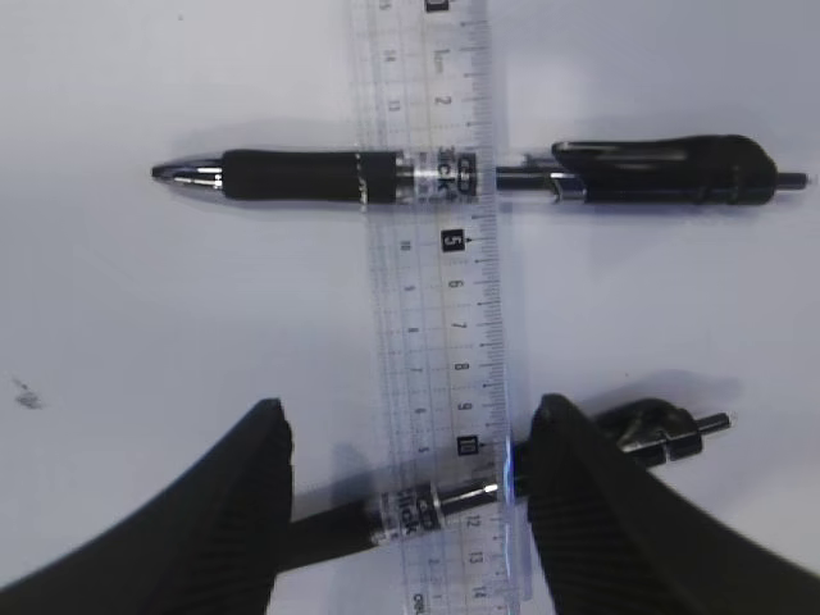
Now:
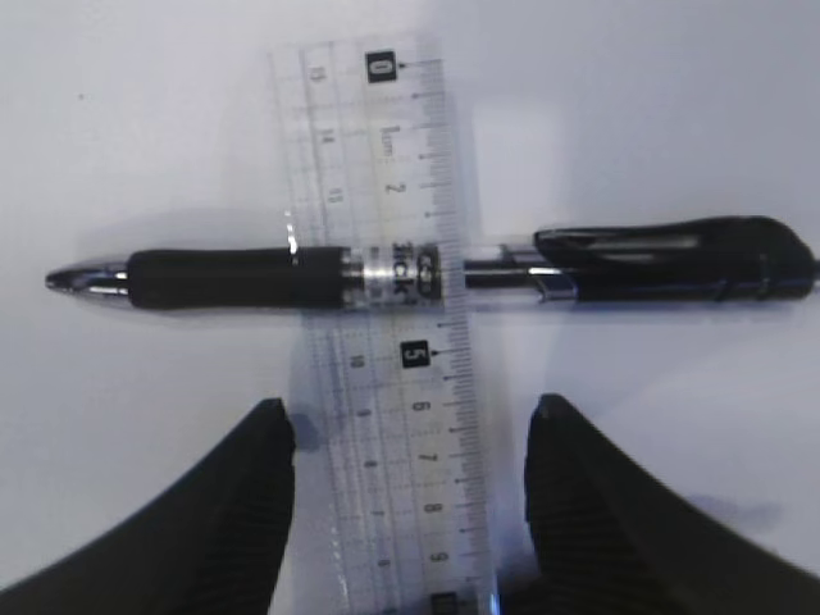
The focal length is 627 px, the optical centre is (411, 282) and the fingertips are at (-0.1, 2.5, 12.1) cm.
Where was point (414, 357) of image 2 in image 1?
[452, 243]
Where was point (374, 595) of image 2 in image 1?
[412, 436]
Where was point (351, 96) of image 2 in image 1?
[411, 23]
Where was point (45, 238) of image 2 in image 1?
[148, 139]
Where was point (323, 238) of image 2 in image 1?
[382, 141]
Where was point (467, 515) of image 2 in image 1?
[488, 373]
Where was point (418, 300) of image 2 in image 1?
[457, 196]
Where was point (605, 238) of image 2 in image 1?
[609, 151]
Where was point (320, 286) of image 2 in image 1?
[378, 185]
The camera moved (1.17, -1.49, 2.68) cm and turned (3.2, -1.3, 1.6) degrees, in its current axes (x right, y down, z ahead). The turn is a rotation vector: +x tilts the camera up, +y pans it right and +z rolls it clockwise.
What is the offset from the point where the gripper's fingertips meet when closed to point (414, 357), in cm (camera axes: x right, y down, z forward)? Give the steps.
Match in image 1: (452, 243)
Lens distortion: small
Corrected for the turn = (452, 243) rotated by (-3.2, 1.3, -1.6) degrees = (466, 277)
Disparity in y = 277 - 357 = -80 px
Pixels from centre = 277 - 282 = -5 px
Depth = (focal length * move down - pixels from centre * move ahead) / disparity = (627 * (-1.49) - (-5) * 2.68) / (-80) = (-934.23 - (-13.4)) / (-80) = -920.83 / (-80) = 11.5 cm
Right of the camera = (x - centre x) * depth / focal length = (414 - 411) * 11.5 / 627 = 0.1 cm
Down from the camera = (y - centre y) * depth / focal length = (357 - 282) * 11.5 / 627 = 1.4 cm
Offset = (right, down, depth) - fingertips = (0.1, 1.4, 11.5) - (-0.1, 2.5, 12.1) = (0.2, -1.1, -0.6) cm
Between the fingers? maybe
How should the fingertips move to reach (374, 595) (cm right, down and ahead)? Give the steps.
Match in image 1: (412, 436)
Lens distortion: small
Corrected for the turn = (412, 436) rotated by (-3.2, 1.3, -1.6) degrees = (431, 473)
Disparity in y = 473 - 595 = -122 px
Pixels from centre = 473 - 282 = 191 px
Depth = (focal length * move down - pixels from centre * move ahead) / disparity = (627 * (-1.49) - 191 * 2.68) / (-122) = (-934.23 - 511.88) / (-122) = -1446.11 / (-122) = 11.9 cm
Right of the camera = (x - centre x) * depth / focal length = (374 - 411) * 11.9 / 627 = -0.7 cm
Down from the camera = (y - centre y) * depth / focal length = (595 - 282) * 11.9 / 627 = 5.9 cm
Offset = (right, down, depth) - fingertips = (-0.7, 5.9, 11.9) - (-0.1, 2.5, 12.1) = (-0.6, 3.4, -0.2) cm
Between the fingers? no
